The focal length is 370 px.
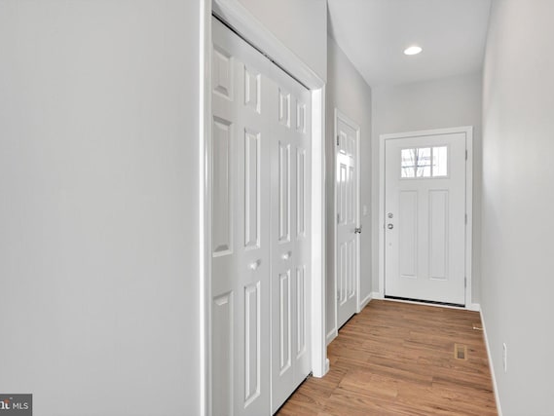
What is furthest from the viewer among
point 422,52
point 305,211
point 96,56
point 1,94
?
point 422,52

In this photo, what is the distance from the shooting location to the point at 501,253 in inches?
75.3

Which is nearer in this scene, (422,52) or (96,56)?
(96,56)

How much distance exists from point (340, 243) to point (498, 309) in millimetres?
1484

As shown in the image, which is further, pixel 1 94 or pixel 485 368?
pixel 485 368

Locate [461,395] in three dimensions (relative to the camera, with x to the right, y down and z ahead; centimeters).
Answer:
(114, 116, 227)

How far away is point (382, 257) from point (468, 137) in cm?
168

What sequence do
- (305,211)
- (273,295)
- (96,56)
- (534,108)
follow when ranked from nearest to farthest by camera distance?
1. (96,56)
2. (534,108)
3. (273,295)
4. (305,211)

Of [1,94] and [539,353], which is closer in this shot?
[1,94]

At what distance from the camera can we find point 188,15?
1254 millimetres

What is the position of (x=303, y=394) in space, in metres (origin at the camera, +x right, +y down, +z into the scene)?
(0.16, 1.16, 2.30)

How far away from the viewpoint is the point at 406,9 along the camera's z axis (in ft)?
8.97

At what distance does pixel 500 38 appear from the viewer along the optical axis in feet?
6.59

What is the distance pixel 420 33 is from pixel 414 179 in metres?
1.73

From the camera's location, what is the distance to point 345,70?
11.7 feet

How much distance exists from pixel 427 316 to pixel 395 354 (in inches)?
45.7

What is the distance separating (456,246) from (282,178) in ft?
9.57

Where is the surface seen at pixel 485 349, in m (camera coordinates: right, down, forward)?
(1.69, 1.15, 2.99)

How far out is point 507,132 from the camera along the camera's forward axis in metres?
1.70

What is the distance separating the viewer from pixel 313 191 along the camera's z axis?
2477 millimetres

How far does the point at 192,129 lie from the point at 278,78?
982 mm

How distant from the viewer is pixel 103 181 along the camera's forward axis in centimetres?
96

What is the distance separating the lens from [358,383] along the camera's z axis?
2.44 m
